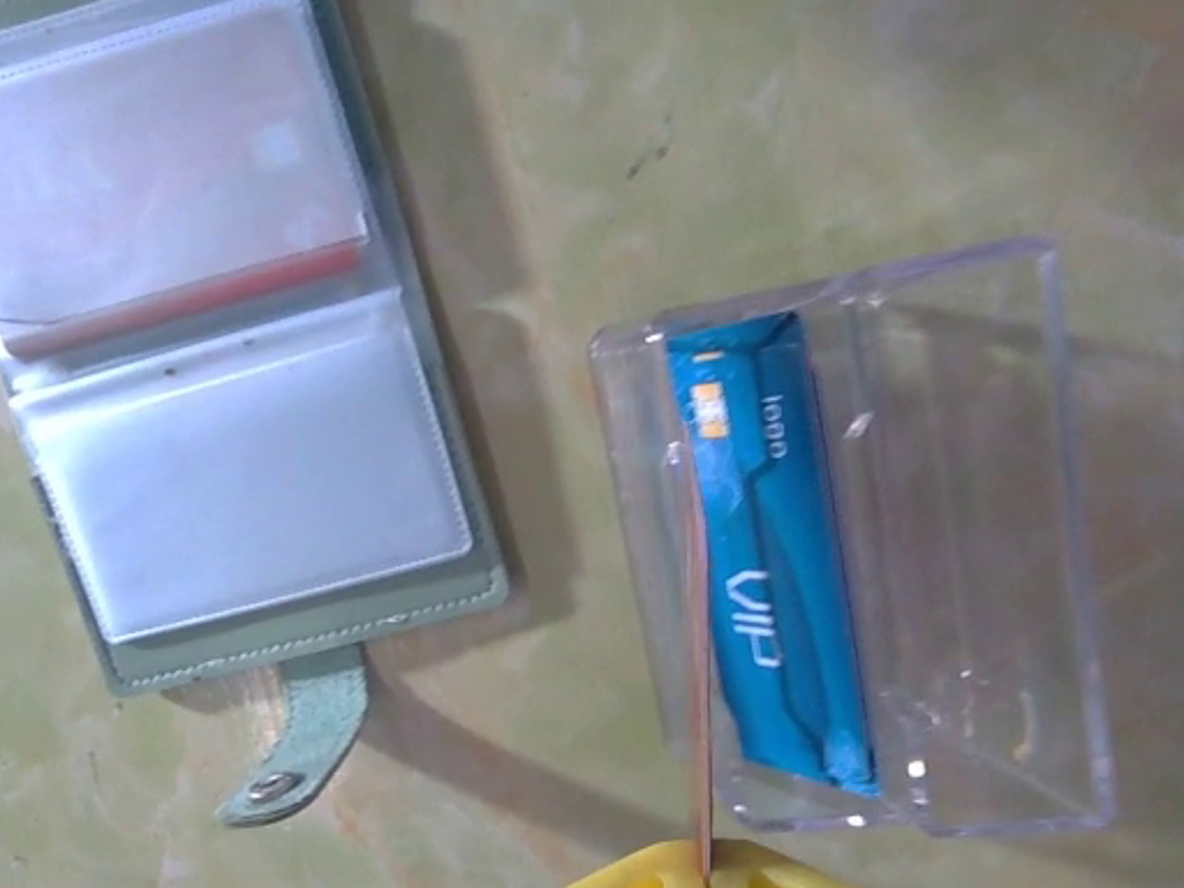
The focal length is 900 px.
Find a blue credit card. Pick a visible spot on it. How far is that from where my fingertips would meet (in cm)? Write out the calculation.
Where the fingertips would meet: pixel (707, 885), depth ≈ 9.3 cm
Blue credit card: pixel (743, 380), depth ≈ 17.0 cm
Forward = object depth − fingertip depth = 17.0 − 9.3 = 7.7 cm
Right of the fingertips ≈ 0.8 cm
Down from the fingertips ≈ -6.5 cm
Distance = √(forward² + right² + down²) = √(7.7² + 0.8² + (-6.5)²) = 10.1 cm
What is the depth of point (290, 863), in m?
0.234
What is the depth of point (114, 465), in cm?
20.7
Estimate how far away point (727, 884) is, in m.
0.079
